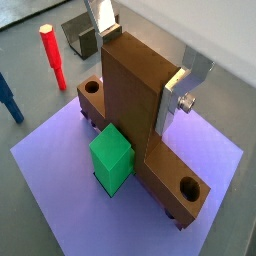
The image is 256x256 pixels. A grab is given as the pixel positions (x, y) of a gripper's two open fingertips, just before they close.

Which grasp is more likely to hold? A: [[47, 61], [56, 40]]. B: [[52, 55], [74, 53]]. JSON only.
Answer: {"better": "A", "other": "finger_hits_object"}

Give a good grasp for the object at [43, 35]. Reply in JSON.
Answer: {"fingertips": [[39, 54], [64, 46]]}

